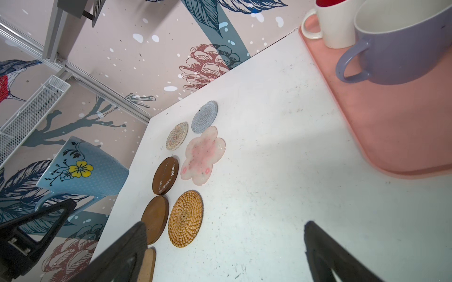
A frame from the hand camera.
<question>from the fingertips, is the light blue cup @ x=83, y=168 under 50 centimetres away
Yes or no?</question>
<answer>Yes</answer>
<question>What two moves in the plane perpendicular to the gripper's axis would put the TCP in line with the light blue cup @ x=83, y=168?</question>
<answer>Left: 22.0 centimetres and down: 6.3 centimetres</answer>
